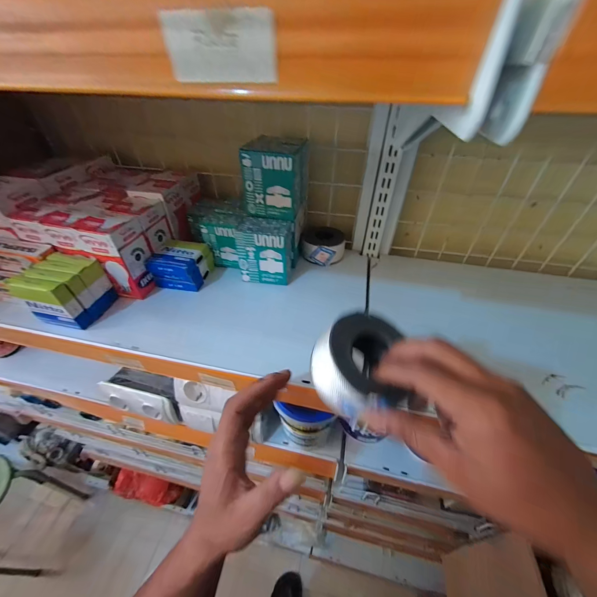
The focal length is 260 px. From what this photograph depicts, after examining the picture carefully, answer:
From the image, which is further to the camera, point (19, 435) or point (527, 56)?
point (19, 435)

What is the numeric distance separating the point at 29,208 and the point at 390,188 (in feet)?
1.95

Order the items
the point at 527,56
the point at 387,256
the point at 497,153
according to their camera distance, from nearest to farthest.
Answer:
1. the point at 527,56
2. the point at 497,153
3. the point at 387,256

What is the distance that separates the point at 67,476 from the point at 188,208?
1574mm

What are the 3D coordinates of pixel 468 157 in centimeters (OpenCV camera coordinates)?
(28.1, -23.2, 43.7)

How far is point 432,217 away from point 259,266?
34.3 centimetres

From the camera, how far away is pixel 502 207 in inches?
18.84

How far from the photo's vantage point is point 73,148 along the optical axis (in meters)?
0.55

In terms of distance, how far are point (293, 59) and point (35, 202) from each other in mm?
521

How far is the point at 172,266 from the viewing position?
0.43 metres

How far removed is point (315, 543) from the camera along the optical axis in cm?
109.5

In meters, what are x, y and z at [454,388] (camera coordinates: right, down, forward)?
(0.097, 0.056, 0.165)

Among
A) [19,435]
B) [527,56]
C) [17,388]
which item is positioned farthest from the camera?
[19,435]

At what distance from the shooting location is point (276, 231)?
0.42m

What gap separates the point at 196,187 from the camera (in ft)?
1.81

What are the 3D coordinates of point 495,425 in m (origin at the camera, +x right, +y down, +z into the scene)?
(0.109, 0.070, 0.146)

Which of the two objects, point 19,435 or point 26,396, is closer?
point 26,396

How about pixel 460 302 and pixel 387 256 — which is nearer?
pixel 460 302

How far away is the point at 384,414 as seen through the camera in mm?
197

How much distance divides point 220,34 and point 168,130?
49.6cm

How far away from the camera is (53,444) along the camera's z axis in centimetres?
126.9

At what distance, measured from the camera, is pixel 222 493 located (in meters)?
0.21

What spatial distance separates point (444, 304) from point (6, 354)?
3.212ft
